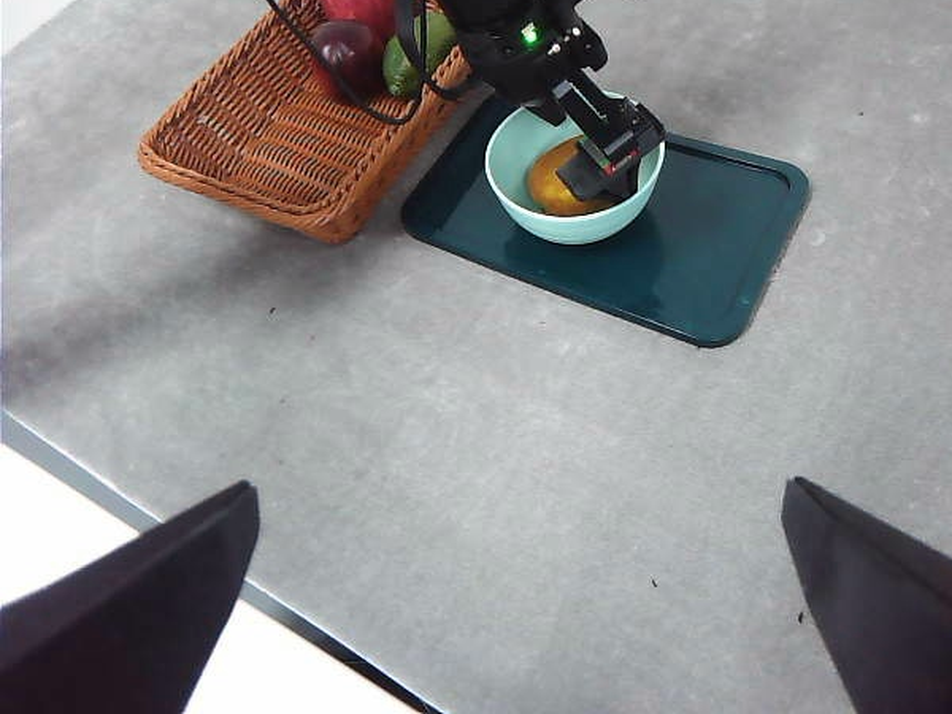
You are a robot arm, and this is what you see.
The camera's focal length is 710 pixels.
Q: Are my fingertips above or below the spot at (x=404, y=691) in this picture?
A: Above
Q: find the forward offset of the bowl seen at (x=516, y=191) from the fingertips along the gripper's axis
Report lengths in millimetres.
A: 391 mm
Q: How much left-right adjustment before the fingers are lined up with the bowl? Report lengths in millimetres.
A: Left 3 mm
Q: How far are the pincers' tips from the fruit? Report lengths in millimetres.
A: 379 mm
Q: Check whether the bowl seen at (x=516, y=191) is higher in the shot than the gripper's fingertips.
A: Yes
